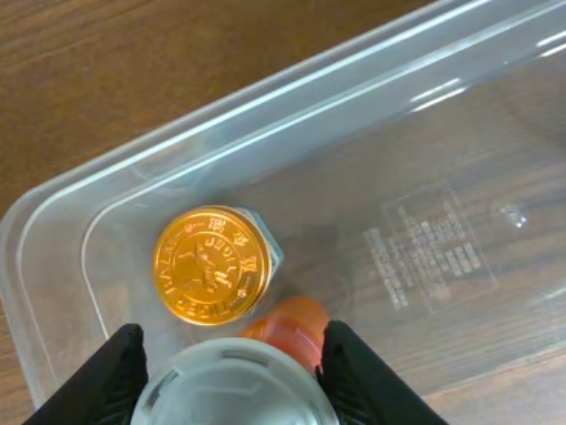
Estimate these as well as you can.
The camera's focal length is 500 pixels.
What's the as-the-crow-flies distance from the gold-lidded jar @ (215, 255) to the white cap @ (232, 396) in mm? -> Approximately 84mm
Verify: width of the gold-lidded jar > 30mm? Yes or no? -> Yes
Which object lies further away from the lens, the white cap @ (232, 396) or the gold-lidded jar? -> The gold-lidded jar
